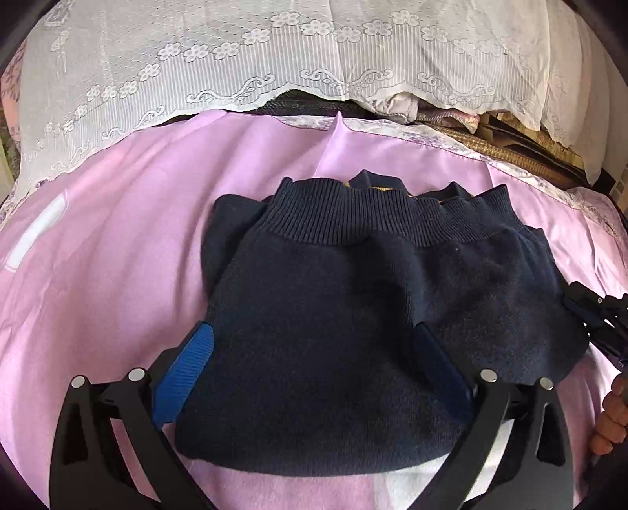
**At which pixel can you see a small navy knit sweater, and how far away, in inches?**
(353, 306), 5.0 inches

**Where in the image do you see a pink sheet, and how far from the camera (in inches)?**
(118, 275), 5.5 inches

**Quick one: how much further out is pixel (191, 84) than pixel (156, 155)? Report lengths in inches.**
approximately 3.6 inches

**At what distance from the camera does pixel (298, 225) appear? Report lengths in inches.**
approximately 6.7 inches

